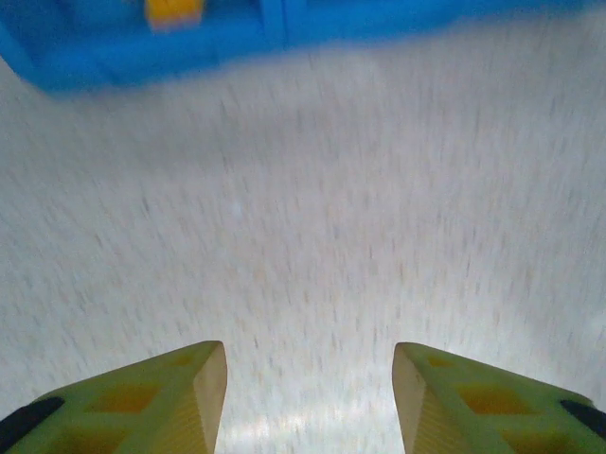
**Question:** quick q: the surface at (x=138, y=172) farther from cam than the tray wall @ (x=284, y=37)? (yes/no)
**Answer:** Yes

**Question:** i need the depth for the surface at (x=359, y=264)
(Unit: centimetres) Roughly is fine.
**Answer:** 27 cm

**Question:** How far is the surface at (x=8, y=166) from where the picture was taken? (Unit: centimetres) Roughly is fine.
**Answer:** 25 cm

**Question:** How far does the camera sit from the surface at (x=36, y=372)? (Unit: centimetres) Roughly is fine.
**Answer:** 25 cm

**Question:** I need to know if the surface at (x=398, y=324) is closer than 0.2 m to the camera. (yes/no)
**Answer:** No

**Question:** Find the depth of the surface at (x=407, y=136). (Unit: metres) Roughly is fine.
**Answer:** 0.27 m

